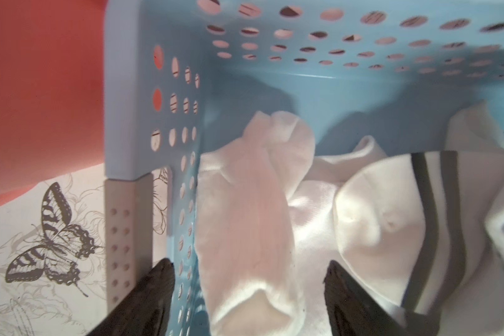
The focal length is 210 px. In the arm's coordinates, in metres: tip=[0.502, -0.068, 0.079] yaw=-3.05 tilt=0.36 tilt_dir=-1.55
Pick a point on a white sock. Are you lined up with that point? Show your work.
White sock: at (245, 196)
Going straight down, the gripper lands at: (250, 271)
Error right in the image ~ -0.002 m
Error up in the image ~ 0.027 m
Image right, in the arm's axes = (cos(yaw), sin(yaw)) = (cos(-3.05), sin(-3.05)) = (-0.996, -0.091)
Image up, in the arm's axes = (-sin(yaw), cos(yaw)) = (0.091, -0.996)
Move = error right * image right + error up * image up = -0.002 * (-0.996, -0.091) + 0.027 * (0.091, -0.996) = (0.004, -0.027) m
New position = tip + move = (0.502, -0.068) + (0.004, -0.027) = (0.506, -0.095) m
Length of the move = sqrt(0.004**2 + (-0.027)**2) = 0.027 m
Lined up (within 0.02 m)? 0.027 >= 0.02, so no
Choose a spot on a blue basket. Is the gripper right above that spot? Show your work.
Blue basket: at (122, 82)
Going straight down, the gripper lands at: (250, 271)
Error right in the image ~ -0.039 m
Error up in the image ~ 0.074 m
Image right, in the arm's axes = (cos(yaw), sin(yaw)) = (cos(-3.05), sin(-3.05)) = (-0.996, -0.091)
Image up, in the arm's axes = (-sin(yaw), cos(yaw)) = (0.091, -0.996)
Move = error right * image right + error up * image up = -0.039 * (-0.996, -0.091) + 0.074 * (0.091, -0.996) = (0.046, -0.070) m
New position = tip + move = (0.502, -0.068) + (0.046, -0.070) = (0.548, -0.138) m
Length of the move = sqrt(0.046**2 + (-0.070)**2) = 0.084 m
Lined up (within 0.02 m)? 0.084 >= 0.02, so no
